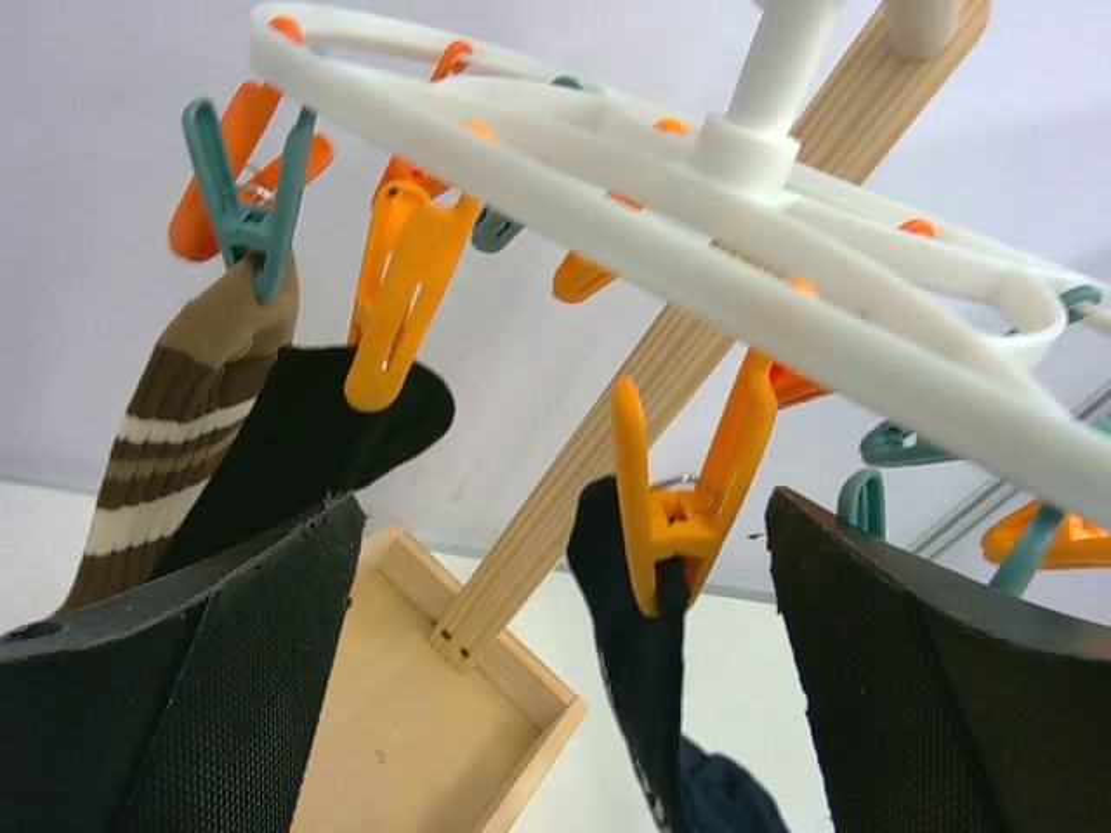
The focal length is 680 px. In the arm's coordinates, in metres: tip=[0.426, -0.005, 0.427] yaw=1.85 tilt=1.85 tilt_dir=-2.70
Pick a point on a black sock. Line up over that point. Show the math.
Black sock: pixel (650, 675)
Spot straight below the gripper: (557, 503)
Error right in the image ≈ 0.034 m
Error up in the image ≈ -0.018 m
Image right, in the arm's axes = (cos(yaw), sin(yaw)) = (cos(1.85), sin(1.85)) = (-0.276, 0.961)
Image up, in the arm's axes = (-sin(yaw), cos(yaw)) = (-0.961, -0.276)
Move = error right × image right + error up × image up = 0.034 × (-0.276, 0.961) + (-0.018) × (-0.961, -0.276) = (0.008, 0.038) m
Target = tip + move = (0.426, -0.005) + (0.008, 0.038) = (0.434, 0.033) m
Distance to move = √(0.008² + 0.038²) = 0.039 m
Lined up already (within 0.02 m)? 0.039 ≥ 0.02, so no
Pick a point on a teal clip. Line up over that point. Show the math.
Teal clip: pixel (245, 226)
Spot straight below the gripper: (557, 503)
Error right in the image ≈ -0.096 m
Error up in the image ≈ 0.071 m
Image right, in the arm's axes = (cos(yaw), sin(yaw)) = (cos(1.85), sin(1.85)) = (-0.276, 0.961)
Image up, in the arm's axes = (-sin(yaw), cos(yaw)) = (-0.961, -0.276)
Move = error right × image right + error up × image up = -0.096 × (-0.276, 0.961) + 0.071 × (-0.961, -0.276) = (-0.042, -0.112) m
Target = tip + move = (0.426, -0.005) + (-0.042, -0.112) = (0.384, -0.117) m
Distance to move = √((-0.042)² + (-0.112)²) = 0.120 m
Lined up already (within 0.02 m)? 0.120 ≥ 0.02, so no
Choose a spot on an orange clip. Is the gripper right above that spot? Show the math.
Orange clip: pixel (665, 538)
Spot straight below the gripper: (557, 503)
Error right in the image ≈ 0.020 m
Error up in the image ≈ -0.011 m
Image right, in the arm's axes = (cos(yaw), sin(yaw)) = (cos(1.85), sin(1.85)) = (-0.276, 0.961)
Image up, in the arm's axes = (-sin(yaw), cos(yaw)) = (-0.961, -0.276)
Move = error right × image right + error up × image up = 0.020 × (-0.276, 0.961) + (-0.011) × (-0.961, -0.276) = (0.005, 0.022) m
Target = tip + move = (0.426, -0.005) + (0.005, 0.022) = (0.431, 0.017) m
Distance to move = √(0.005² + 0.022²) = 0.023 m
Lined up (within 0.02 m)? 0.023 ≥ 0.02, so no
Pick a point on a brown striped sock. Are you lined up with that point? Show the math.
Brown striped sock: pixel (210, 363)
Spot straight below the gripper: (557, 503)
Error right in the image ≈ -0.092 m
Error up in the image ≈ 0.063 m
Image right, in the arm's axes = (cos(yaw), sin(yaw)) = (cos(1.85), sin(1.85)) = (-0.276, 0.961)
Image up, in the arm's axes = (-sin(yaw), cos(yaw)) = (-0.961, -0.276)
Move = error right × image right + error up × image up = -0.092 × (-0.276, 0.961) + 0.063 × (-0.961, -0.276) = (-0.035, -0.106) m
Target = tip + move = (0.426, -0.005) + (-0.035, -0.106) = (0.391, -0.111) m
Distance to move = √((-0.035)² + (-0.106)²) = 0.112 m
Lined up (within 0.02 m)? 0.112 ≥ 0.02, so no
